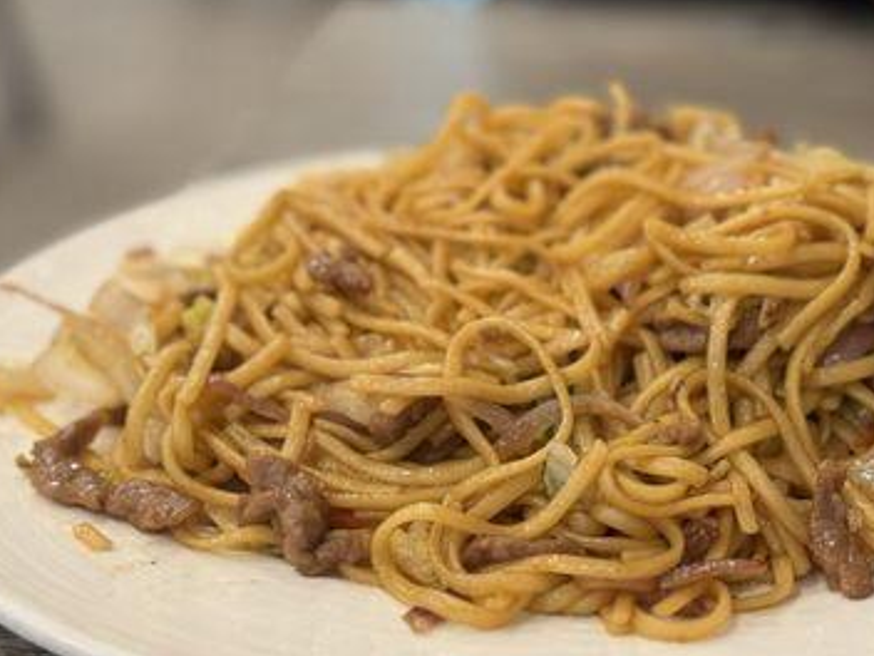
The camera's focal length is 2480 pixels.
Checking: how far is the sliced onion near <713, 572> from my camera right now? Round it.
=> 57 cm.
Estimate the real-world distance between the surface at <284, 515> and the beef strip near <100, 488>. Round it.
=> 5 cm.
Camera-to-beef strip near <100, 488> range? Round it.
=> 59 cm.
How far from the camera would you say the surface at <338, 279> is? Round it.
=> 65 cm.
Determine whether the surface at <284, 515> is located at a distance greater than 40 cm from the camera. Reply YES or NO.
=> YES.
